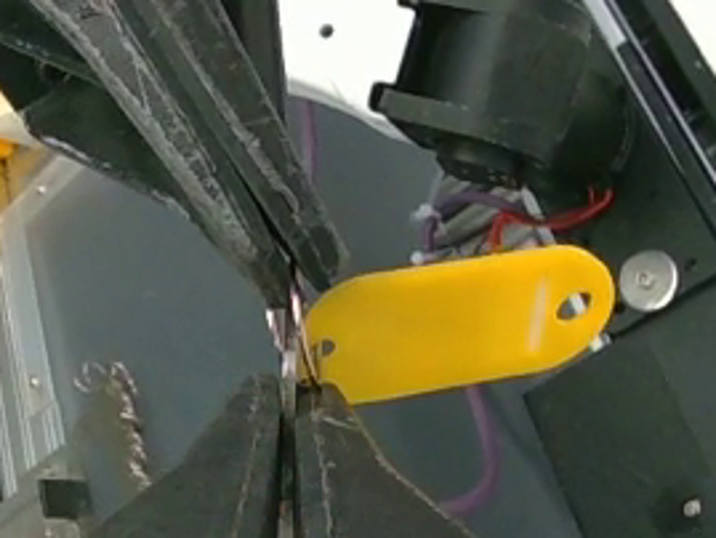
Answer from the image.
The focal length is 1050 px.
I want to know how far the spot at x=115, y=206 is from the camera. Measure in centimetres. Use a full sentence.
The spot at x=115, y=206 is at a depth of 80.5 centimetres.

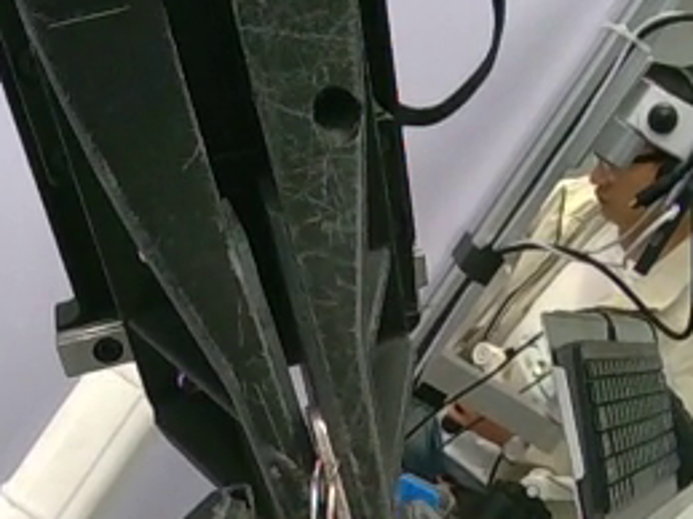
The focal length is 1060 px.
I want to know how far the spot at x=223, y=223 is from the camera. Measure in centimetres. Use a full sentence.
The spot at x=223, y=223 is at a depth of 17.0 centimetres.

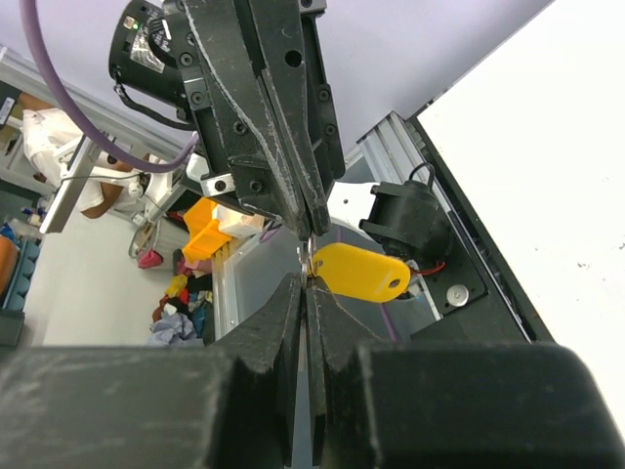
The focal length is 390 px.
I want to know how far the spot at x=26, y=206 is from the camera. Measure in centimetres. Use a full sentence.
The spot at x=26, y=206 is at a depth of 253.1 centimetres.

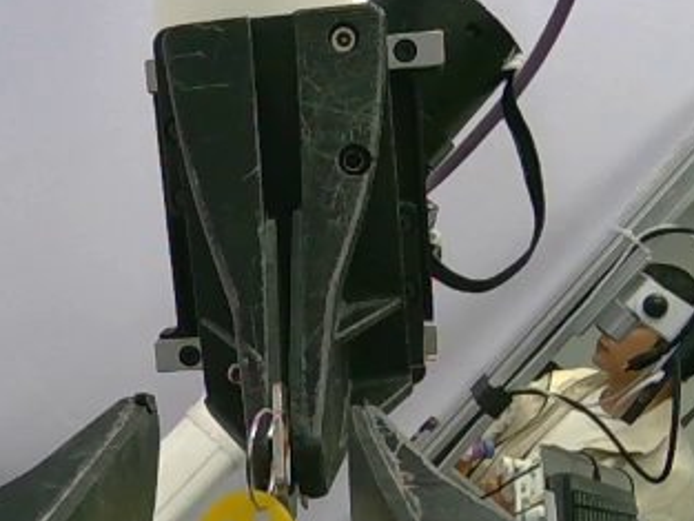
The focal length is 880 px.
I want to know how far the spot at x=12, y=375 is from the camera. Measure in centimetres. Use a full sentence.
The spot at x=12, y=375 is at a depth of 84.6 centimetres.

